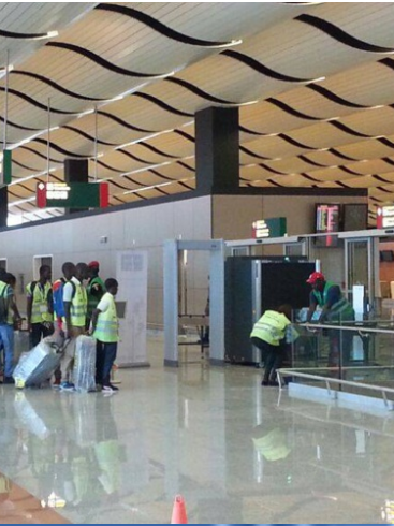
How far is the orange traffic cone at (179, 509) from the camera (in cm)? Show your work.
Endpoints: (179, 494), (179, 523)
Physical size ≈ 14.5 cm
Size in pixels = 523 − 494 = 29 px
Focal length ≈ 920 px
Depth = focal length × physical size / size in pixels = 920 × 14.5 / 29 = 460.0 cm
